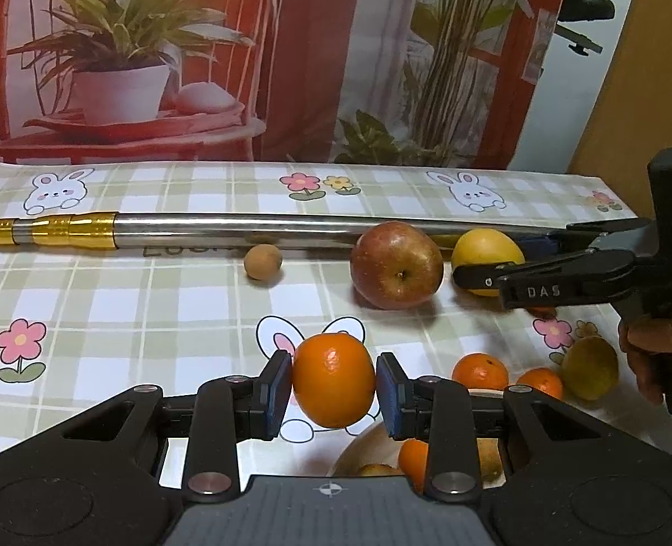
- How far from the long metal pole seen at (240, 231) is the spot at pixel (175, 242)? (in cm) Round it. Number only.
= 5
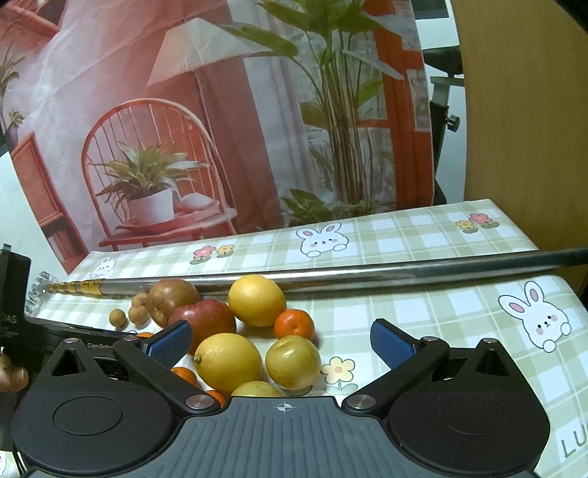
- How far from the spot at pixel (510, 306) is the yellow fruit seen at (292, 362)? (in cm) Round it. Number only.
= 24
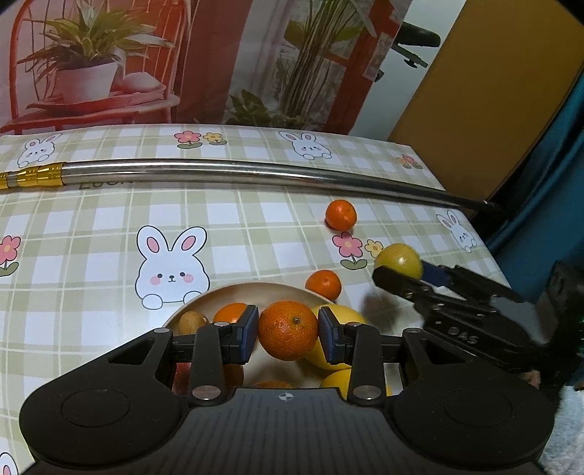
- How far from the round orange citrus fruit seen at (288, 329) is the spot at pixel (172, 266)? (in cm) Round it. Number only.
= 14
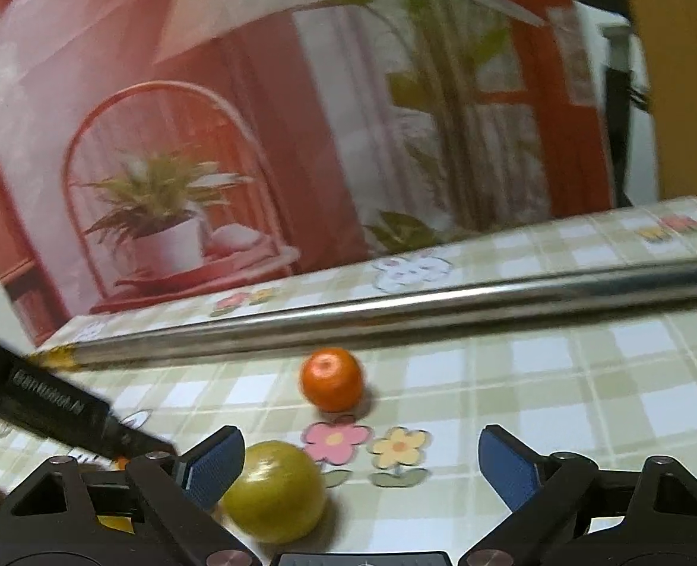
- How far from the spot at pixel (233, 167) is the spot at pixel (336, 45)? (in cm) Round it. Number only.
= 24
